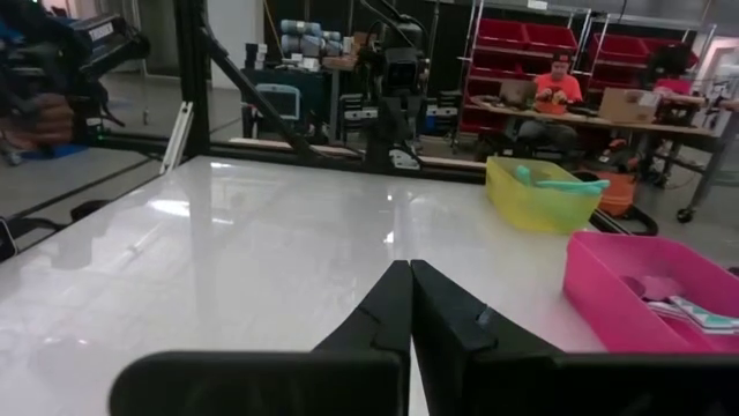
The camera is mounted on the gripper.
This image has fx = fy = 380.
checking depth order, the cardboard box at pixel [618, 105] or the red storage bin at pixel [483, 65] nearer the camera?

The cardboard box

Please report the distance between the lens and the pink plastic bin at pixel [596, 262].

0.354 metres

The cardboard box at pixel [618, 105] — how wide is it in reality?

0.256 metres

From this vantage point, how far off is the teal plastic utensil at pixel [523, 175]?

0.553 metres

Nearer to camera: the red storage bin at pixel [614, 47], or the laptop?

The laptop

